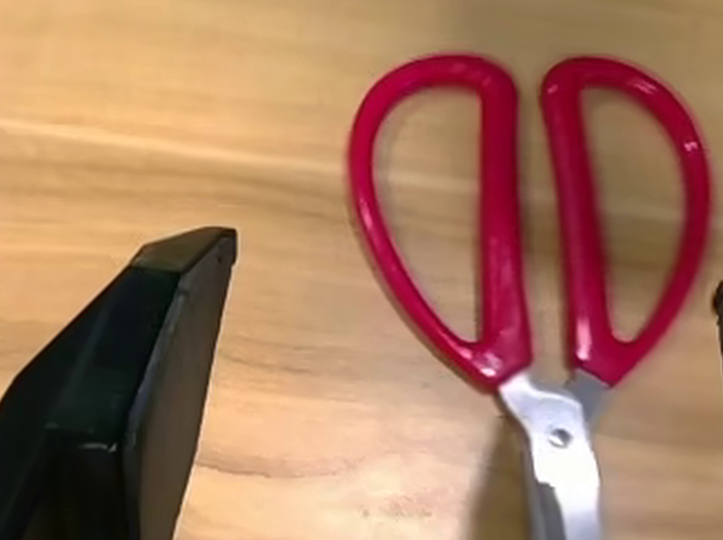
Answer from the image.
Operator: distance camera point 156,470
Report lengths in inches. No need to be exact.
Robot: 4 in from the camera.
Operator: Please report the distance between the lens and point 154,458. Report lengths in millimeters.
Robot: That's 91 mm.
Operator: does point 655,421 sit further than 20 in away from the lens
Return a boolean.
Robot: False
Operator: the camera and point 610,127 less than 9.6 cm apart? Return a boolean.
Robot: False
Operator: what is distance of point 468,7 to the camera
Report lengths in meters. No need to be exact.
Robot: 0.23 m, roughly.
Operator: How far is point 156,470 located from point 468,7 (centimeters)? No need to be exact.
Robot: I'd say 17 cm.
